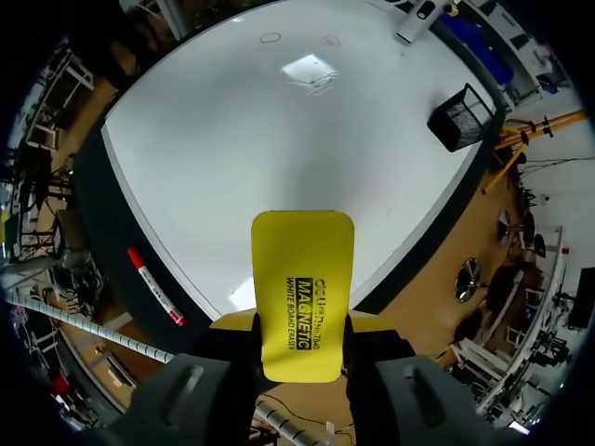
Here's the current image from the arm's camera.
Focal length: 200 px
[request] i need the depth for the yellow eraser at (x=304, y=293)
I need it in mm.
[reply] 88 millimeters
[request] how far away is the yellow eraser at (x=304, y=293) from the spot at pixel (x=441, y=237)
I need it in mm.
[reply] 285 millimeters
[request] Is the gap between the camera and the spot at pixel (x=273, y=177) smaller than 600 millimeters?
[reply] yes
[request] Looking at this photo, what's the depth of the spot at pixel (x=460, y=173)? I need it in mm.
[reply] 260 millimeters
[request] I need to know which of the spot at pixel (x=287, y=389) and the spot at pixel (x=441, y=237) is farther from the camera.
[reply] the spot at pixel (x=287, y=389)
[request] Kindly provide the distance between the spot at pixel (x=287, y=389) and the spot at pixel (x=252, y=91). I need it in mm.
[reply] 1497 millimeters
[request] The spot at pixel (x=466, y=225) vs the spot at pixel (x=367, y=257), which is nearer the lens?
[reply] the spot at pixel (x=367, y=257)
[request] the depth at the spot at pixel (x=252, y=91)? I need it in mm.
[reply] 231 millimeters
